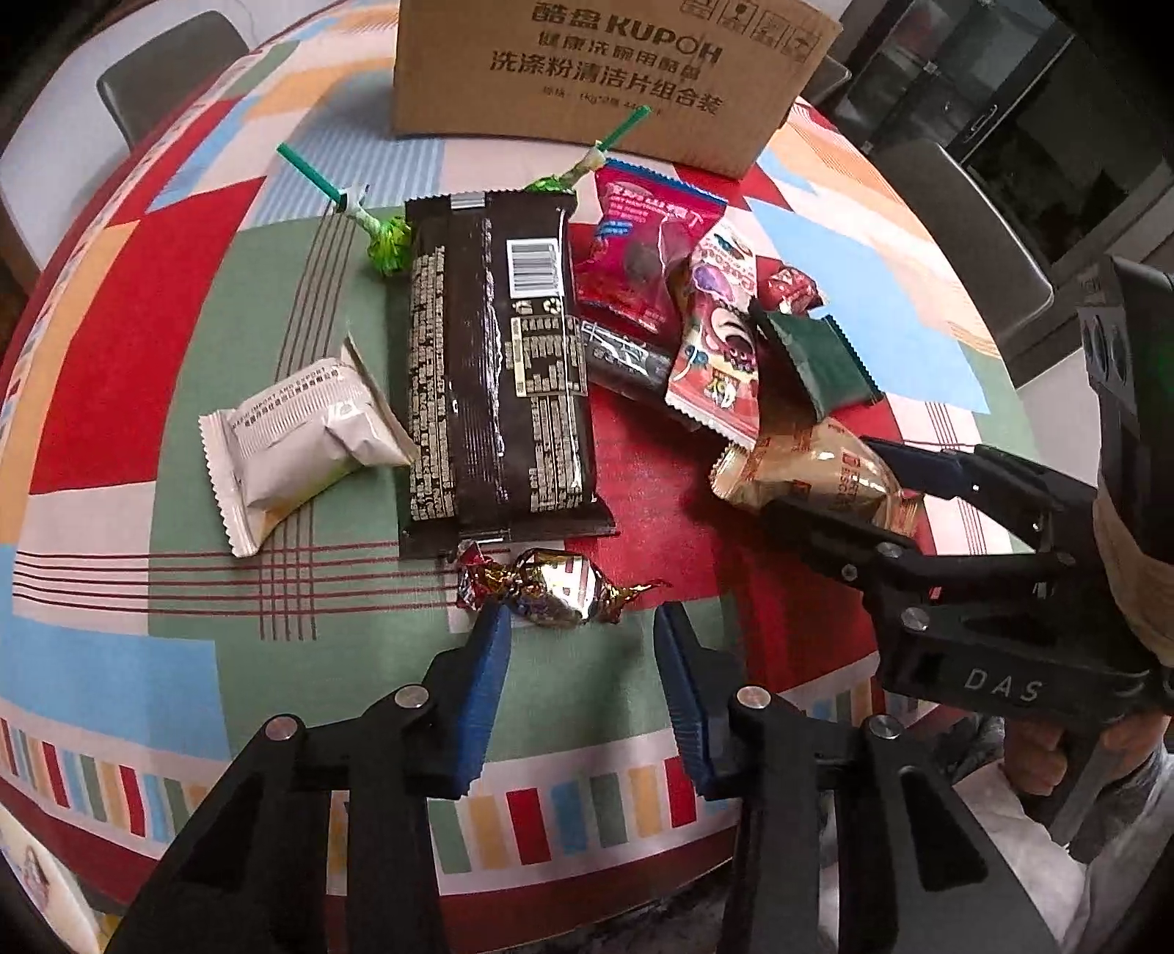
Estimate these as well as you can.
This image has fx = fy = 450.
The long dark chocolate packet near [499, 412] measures 2 inches across.
